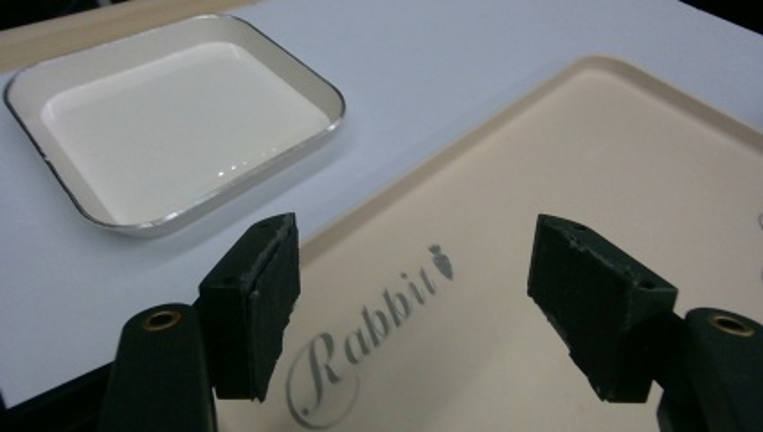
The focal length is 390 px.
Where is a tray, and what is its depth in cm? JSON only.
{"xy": [175, 112], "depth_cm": 25.5}
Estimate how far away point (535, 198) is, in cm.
23.7
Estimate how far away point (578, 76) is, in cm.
31.9
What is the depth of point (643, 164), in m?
0.266
